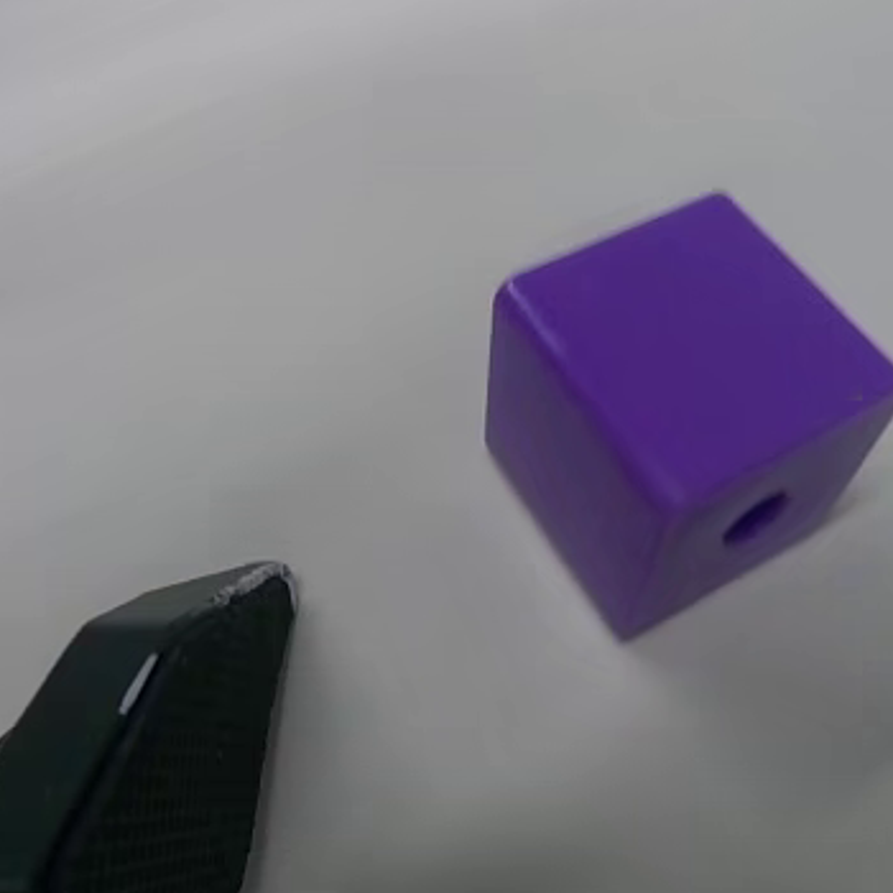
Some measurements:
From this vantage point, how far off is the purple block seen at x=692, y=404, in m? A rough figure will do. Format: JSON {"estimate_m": 0.09}
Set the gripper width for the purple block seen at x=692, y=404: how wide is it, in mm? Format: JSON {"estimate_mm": 37}
